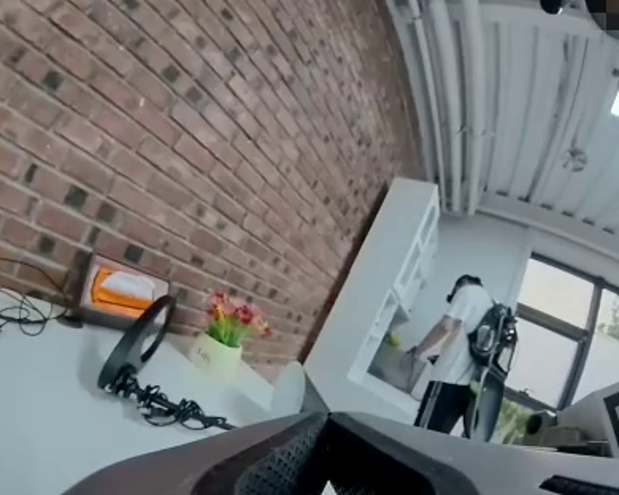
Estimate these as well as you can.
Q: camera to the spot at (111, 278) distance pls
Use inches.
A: 15.7 inches
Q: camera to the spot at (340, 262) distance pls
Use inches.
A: 50.6 inches
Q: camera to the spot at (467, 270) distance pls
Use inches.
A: 80.3 inches
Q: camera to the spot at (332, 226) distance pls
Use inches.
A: 45.2 inches
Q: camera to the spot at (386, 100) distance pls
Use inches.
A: 48.1 inches
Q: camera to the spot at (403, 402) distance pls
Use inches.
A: 38.9 inches
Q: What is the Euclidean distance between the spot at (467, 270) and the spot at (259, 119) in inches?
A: 86.7 inches
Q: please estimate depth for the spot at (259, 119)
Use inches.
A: 27.9 inches
